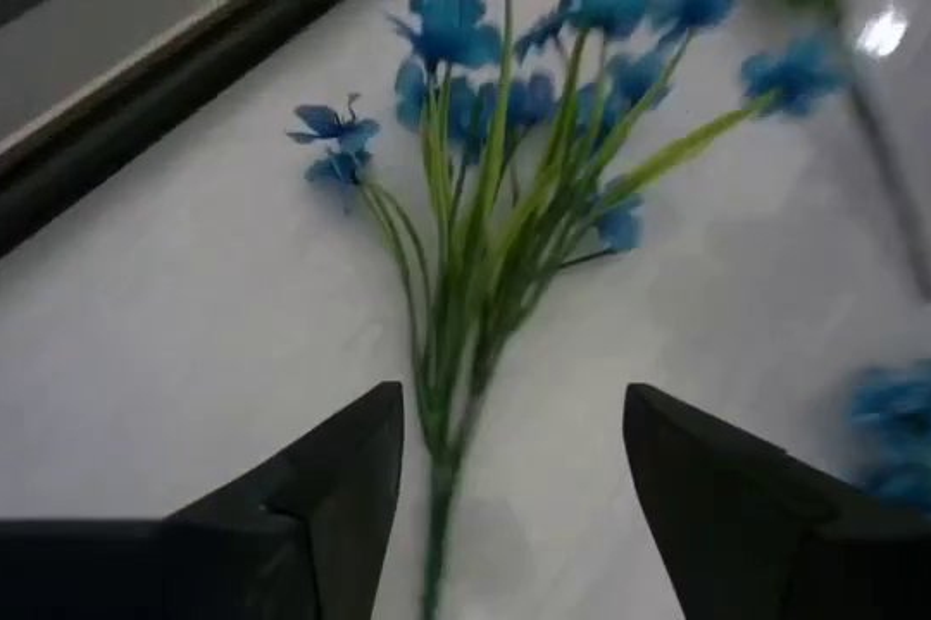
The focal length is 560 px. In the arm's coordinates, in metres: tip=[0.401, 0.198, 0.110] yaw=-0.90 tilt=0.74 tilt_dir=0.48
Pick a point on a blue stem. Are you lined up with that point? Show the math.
Blue stem: at (450, 465)
Where the gripper would land, going straight down: (452, 467)
Offset right in the image: about -0.001 m
Offset up in the image: about 0.001 m
Image right, in the arm's axes = (cos(yaw), sin(yaw)) = (cos(-0.90), sin(-0.90)) = (0.622, -0.783)
Image up, in the arm's axes = (-sin(yaw), cos(yaw)) = (0.783, 0.622)
Move = offset right * image right + offset up * image up = -0.001 * (0.622, -0.783) + 0.001 * (0.783, 0.622) = (0.000, 0.001) m
Target = tip + move = (0.401, 0.198) + (0.000, 0.001) = (0.401, 0.199) m
Length of the move = sqrt(0.000^2 + 0.001^2) = 0.001 m
Lined up (within 0.02 m)? 0.001 < 0.02, so yes
